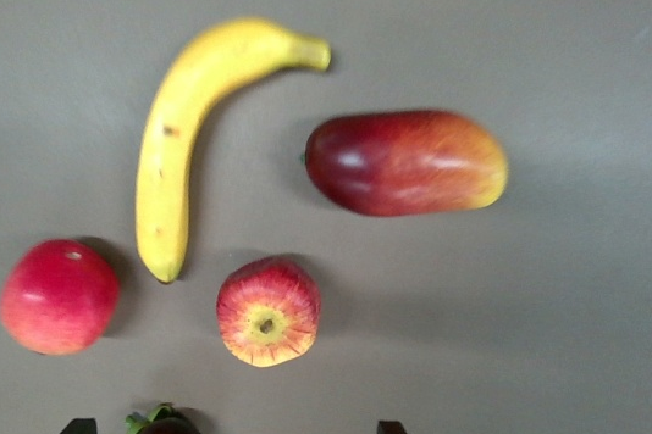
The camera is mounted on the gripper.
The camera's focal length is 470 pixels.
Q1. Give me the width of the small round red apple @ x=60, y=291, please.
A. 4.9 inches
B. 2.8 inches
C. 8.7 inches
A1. B

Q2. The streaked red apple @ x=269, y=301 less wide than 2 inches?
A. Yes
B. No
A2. B

